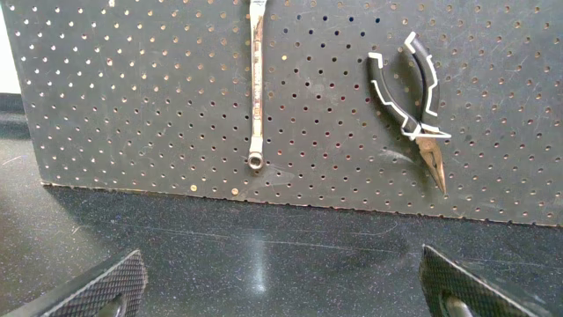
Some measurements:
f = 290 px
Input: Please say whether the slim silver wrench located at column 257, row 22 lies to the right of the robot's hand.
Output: No
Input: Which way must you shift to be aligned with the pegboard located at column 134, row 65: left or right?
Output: Left
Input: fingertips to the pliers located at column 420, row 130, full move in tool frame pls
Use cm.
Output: Right: 13.7 cm, down: 3.1 cm, forward: 21.5 cm
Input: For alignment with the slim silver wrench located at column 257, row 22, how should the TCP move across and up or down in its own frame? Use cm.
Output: Left: 3.3 cm, up: 7.0 cm
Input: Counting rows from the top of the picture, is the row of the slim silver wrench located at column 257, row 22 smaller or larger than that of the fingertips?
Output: Smaller
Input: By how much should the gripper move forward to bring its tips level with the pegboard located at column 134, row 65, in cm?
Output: 24.9 cm
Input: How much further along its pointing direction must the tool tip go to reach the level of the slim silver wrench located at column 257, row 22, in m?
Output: 0.239 m
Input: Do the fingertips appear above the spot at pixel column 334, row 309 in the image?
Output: Yes
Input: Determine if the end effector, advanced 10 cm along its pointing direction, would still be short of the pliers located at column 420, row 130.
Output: Yes
